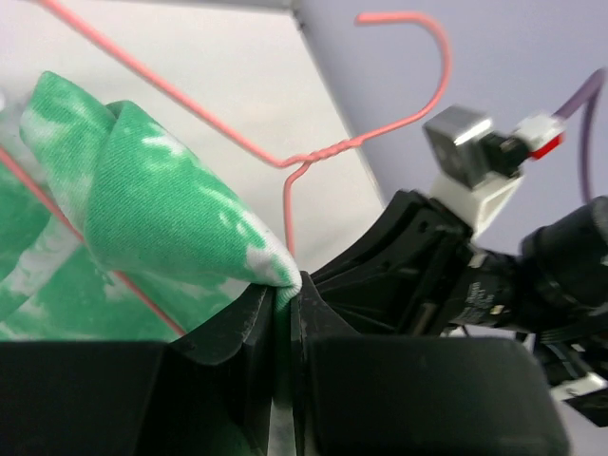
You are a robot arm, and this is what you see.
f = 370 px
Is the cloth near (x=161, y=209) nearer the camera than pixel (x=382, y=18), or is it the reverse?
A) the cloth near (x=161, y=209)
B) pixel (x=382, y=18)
A
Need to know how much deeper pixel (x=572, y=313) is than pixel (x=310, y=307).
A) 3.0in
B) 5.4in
B
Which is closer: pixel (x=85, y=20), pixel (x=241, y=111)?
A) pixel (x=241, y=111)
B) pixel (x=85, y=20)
B
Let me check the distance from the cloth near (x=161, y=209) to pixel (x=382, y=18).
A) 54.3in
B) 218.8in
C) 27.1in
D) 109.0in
C
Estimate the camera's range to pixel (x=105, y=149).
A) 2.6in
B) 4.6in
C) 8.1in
B
